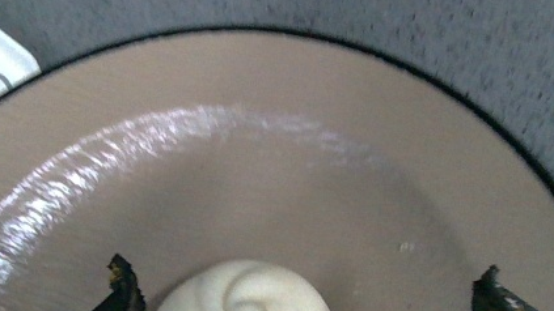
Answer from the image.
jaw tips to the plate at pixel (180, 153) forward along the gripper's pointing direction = 9.5 centimeters
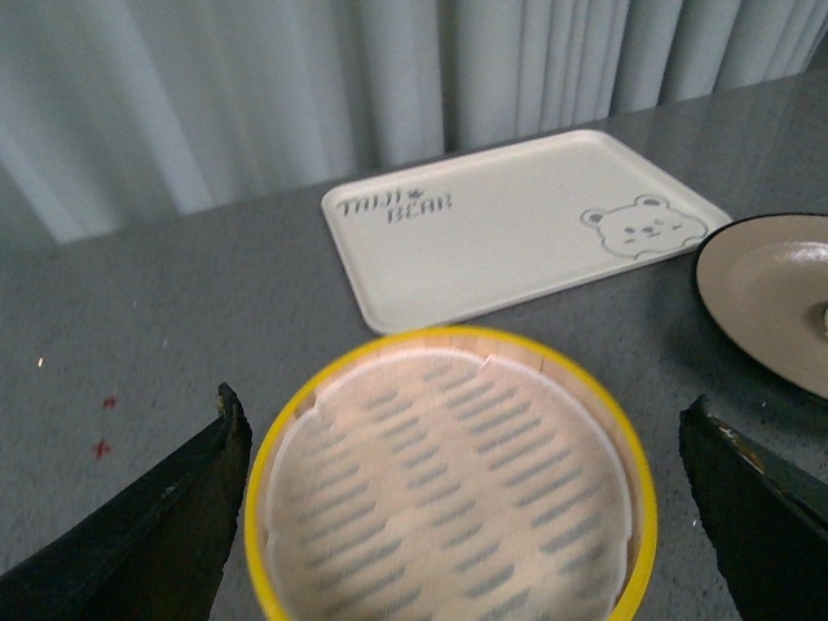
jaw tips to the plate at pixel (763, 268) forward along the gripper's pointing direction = 32.0 centimeters
